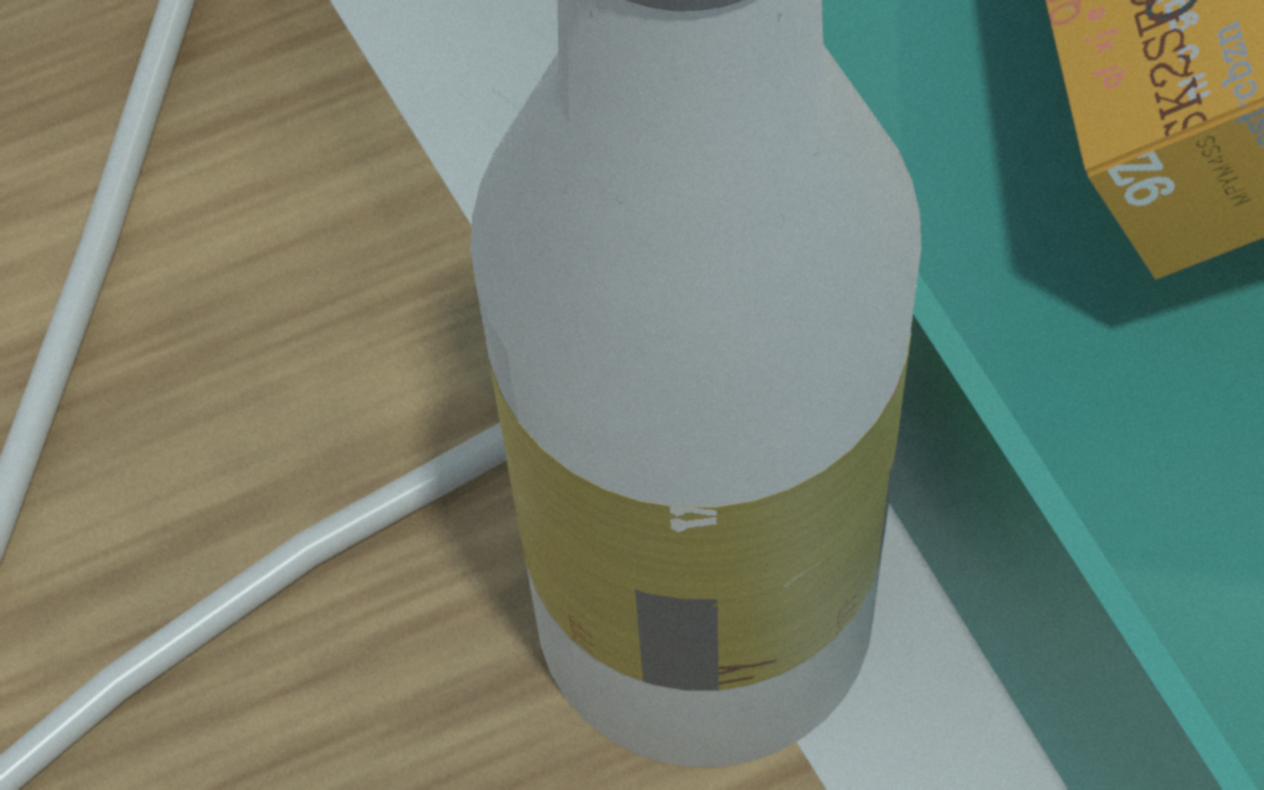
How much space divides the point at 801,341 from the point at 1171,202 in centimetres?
13.4

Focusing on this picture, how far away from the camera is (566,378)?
0.357 meters

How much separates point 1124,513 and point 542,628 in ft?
0.354

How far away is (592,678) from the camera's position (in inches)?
18.11

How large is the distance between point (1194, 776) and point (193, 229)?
0.736 ft

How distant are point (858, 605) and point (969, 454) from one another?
0.101ft

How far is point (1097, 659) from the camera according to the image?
42.7 centimetres

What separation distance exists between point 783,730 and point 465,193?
4.98 inches

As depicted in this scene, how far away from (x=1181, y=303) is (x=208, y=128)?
0.189m

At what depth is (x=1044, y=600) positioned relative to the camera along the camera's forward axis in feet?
1.442

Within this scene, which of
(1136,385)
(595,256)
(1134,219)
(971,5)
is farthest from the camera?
(971,5)

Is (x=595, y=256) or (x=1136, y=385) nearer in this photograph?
(x=595, y=256)

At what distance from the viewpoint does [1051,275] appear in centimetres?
51.7

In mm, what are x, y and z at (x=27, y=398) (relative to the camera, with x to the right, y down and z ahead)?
(-111, 1, 510)

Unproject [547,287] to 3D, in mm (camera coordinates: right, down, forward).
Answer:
(-11, -13, 350)

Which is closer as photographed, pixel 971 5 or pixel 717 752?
pixel 717 752

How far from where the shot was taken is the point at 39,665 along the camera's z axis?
494mm

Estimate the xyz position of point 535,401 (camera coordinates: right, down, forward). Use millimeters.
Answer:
(-13, 1, 368)

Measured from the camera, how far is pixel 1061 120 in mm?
531

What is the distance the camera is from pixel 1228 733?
1.569 feet

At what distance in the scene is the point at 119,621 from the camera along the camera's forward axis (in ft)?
1.631

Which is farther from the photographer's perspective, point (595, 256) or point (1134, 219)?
point (1134, 219)

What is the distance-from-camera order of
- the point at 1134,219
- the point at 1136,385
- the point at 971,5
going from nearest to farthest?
the point at 1134,219 < the point at 1136,385 < the point at 971,5
